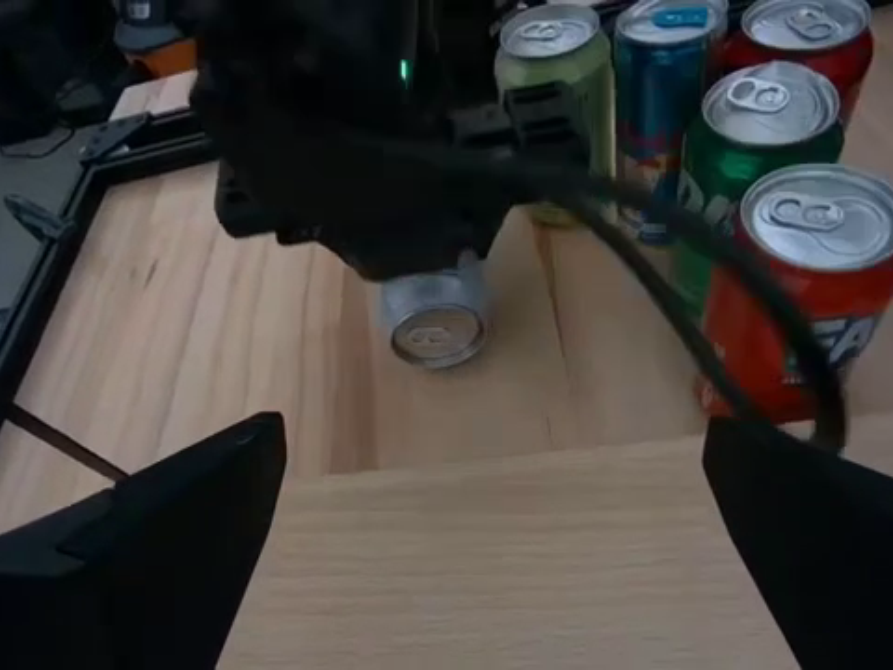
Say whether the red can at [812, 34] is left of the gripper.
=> No
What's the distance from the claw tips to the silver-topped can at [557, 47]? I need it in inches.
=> 10.5in
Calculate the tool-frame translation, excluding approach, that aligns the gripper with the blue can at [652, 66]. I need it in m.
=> 0.088m to the right, 0.081m up
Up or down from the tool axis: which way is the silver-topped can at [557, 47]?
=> Up
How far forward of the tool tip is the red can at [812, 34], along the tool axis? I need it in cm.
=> 21.3cm
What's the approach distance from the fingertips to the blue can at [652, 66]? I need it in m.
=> 0.219m
